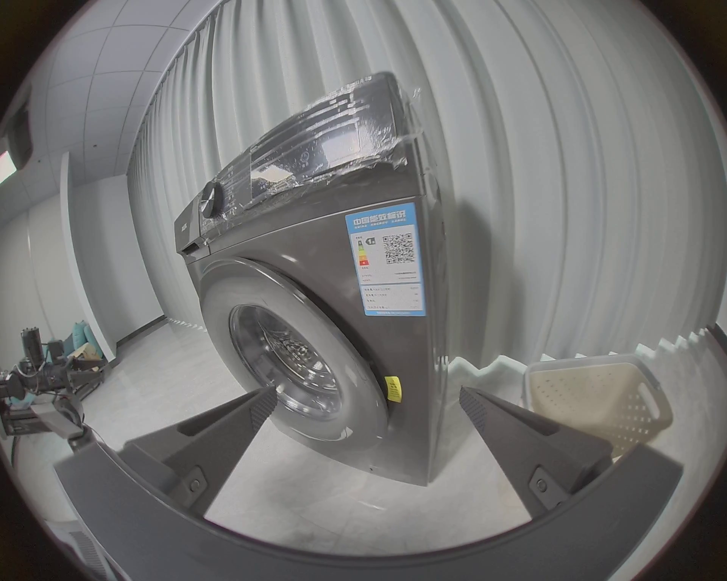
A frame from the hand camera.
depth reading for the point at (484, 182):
0.514 m.
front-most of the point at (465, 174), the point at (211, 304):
The point at (211, 304).
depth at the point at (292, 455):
0.570 m.
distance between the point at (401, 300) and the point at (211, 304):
0.407 m.
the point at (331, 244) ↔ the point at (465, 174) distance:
0.604 m.
